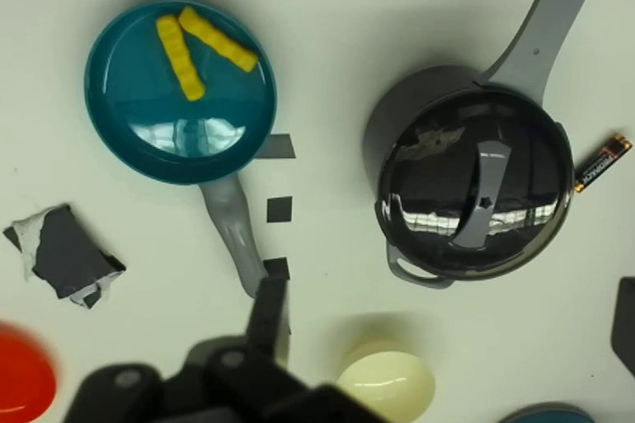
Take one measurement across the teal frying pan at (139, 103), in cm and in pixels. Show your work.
True size ~ 10.0 cm
Edges: (160, 180), (272, 73)
Apparent size = sqrt((272 - 160)**2 + (180 - 73)**2) = 155 px
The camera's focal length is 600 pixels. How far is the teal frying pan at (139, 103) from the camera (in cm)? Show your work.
Depth = focal length * true size / apparent size = 600 * 10.0 / 155 = 38.7 cm
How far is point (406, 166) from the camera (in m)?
0.335
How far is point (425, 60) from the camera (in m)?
0.397
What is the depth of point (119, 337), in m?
0.470
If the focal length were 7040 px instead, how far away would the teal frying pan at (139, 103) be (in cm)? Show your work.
Depth = focal length * true size / apparent size = 7040 * 10.0 / 155 = 454.2 cm
